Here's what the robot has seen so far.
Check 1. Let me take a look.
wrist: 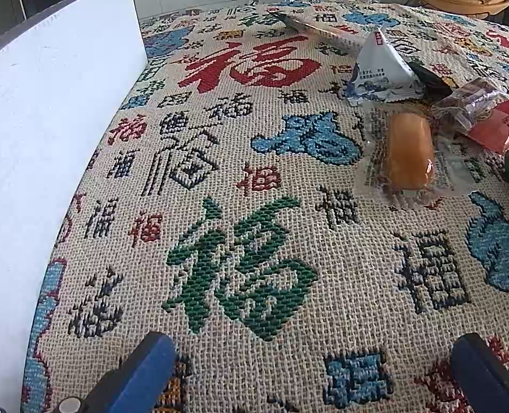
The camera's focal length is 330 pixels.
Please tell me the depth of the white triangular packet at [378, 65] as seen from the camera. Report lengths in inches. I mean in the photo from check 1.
~7.6 inches
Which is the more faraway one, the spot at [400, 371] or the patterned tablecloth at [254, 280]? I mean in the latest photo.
the patterned tablecloth at [254, 280]
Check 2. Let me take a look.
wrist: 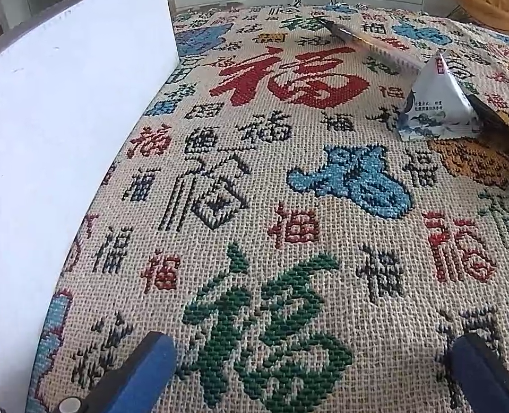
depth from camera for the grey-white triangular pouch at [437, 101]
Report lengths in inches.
~6.4 inches
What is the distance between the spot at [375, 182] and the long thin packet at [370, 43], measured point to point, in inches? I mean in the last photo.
~6.7 inches
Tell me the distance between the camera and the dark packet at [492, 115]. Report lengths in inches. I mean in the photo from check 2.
~6.5 inches
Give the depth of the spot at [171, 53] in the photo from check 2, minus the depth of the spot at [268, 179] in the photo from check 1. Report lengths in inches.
4.0 inches
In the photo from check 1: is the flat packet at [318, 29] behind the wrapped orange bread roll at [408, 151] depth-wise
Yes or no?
yes
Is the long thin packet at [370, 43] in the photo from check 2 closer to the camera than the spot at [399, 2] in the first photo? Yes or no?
yes
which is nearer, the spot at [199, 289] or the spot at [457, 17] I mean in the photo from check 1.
the spot at [199, 289]
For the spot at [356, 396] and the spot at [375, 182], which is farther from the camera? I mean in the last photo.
the spot at [375, 182]
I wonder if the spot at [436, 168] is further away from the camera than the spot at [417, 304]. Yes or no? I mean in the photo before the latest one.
yes
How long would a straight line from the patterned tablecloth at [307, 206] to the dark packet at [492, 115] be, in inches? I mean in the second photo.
~5.6 inches
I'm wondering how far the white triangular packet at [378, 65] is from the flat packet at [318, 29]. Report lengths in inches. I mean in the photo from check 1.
~5.0 inches
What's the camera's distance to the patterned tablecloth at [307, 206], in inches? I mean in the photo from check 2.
~5.9 inches
